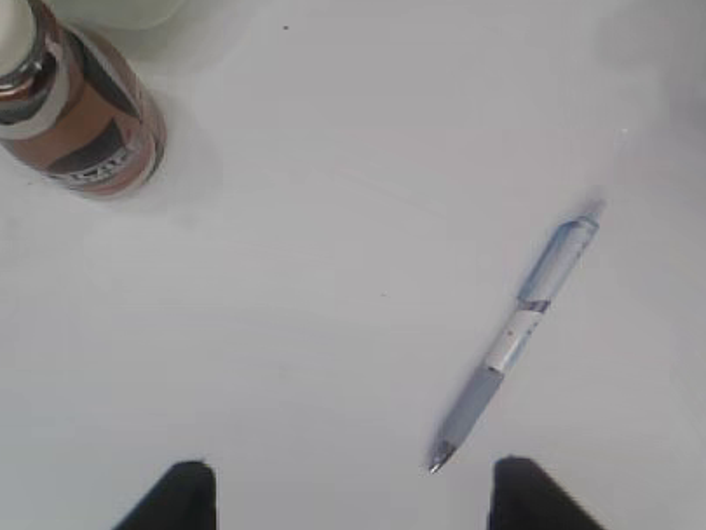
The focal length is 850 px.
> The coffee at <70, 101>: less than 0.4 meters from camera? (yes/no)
yes
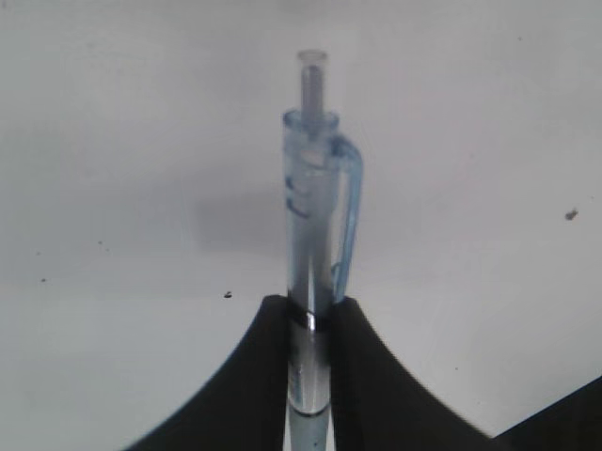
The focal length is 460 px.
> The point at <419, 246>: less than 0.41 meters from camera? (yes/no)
yes
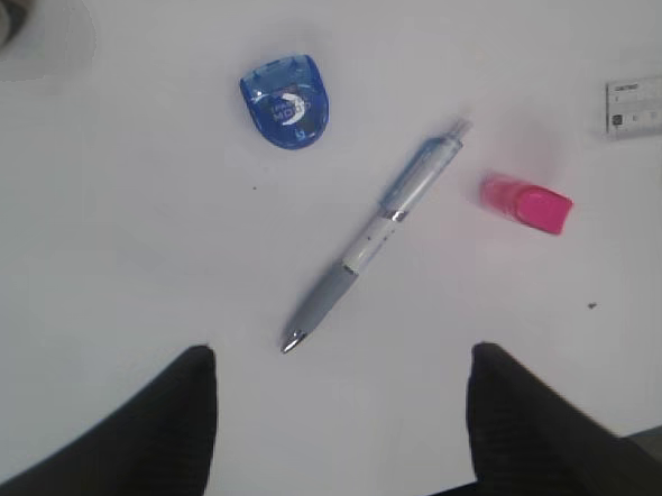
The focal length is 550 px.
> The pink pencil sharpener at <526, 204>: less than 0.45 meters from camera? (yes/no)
yes
